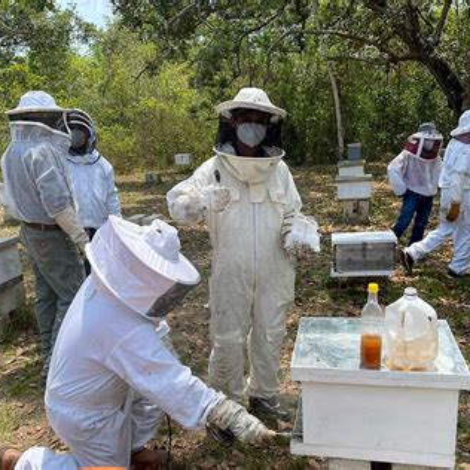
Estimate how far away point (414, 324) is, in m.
2.11
